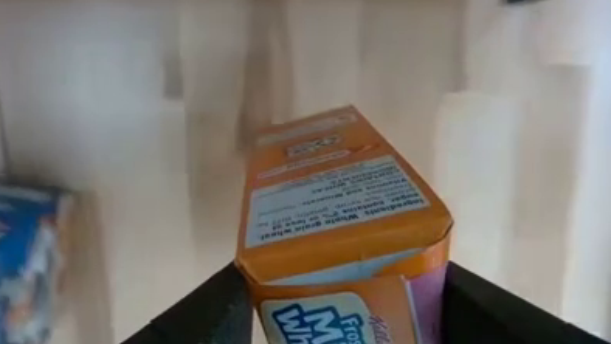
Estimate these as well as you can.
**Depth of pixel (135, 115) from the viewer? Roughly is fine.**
approx. 0.25 m

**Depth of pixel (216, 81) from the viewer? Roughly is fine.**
approx. 0.26 m

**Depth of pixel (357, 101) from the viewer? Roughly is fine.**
approx. 0.27 m

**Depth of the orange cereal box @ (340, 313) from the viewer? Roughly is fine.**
approx. 0.09 m

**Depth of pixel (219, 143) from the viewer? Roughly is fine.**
approx. 0.26 m

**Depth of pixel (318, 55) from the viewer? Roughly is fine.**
approx. 0.26 m

